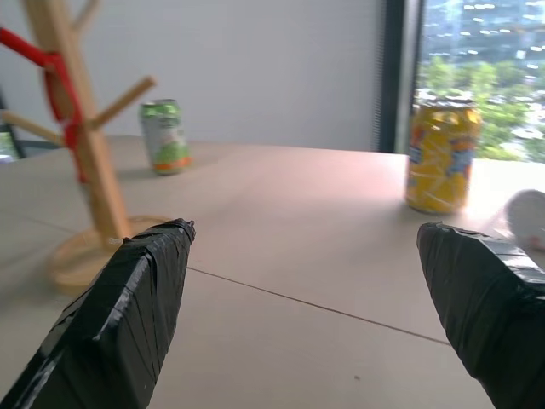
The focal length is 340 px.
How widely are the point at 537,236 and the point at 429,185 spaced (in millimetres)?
104

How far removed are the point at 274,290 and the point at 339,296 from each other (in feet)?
0.17

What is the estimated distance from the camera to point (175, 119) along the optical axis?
0.52 metres

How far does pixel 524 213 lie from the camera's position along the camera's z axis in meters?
0.29

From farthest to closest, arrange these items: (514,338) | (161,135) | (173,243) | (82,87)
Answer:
(161,135)
(82,87)
(173,243)
(514,338)

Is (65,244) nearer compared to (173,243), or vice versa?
(173,243)

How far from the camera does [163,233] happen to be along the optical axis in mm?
86

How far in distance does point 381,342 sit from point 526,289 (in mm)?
176

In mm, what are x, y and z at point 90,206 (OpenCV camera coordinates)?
(-152, 1, 287)

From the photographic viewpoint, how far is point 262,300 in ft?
0.87

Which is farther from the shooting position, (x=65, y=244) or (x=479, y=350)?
(x=65, y=244)

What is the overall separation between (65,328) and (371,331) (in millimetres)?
211

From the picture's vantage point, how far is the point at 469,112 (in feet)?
1.04

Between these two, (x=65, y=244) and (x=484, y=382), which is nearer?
(x=484, y=382)

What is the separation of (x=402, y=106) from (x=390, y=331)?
2.113ft

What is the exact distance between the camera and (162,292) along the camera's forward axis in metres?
0.07

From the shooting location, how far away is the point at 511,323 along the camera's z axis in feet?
0.21

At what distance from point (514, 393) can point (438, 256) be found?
0.04 metres

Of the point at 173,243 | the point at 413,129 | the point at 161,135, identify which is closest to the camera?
the point at 173,243

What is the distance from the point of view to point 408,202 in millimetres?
385

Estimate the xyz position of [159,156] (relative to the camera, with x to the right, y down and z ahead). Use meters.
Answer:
(-0.175, -0.078, 0.542)

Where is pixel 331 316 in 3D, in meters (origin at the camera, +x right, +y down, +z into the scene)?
(0.046, 0.081, 0.244)

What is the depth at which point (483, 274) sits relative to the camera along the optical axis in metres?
0.07
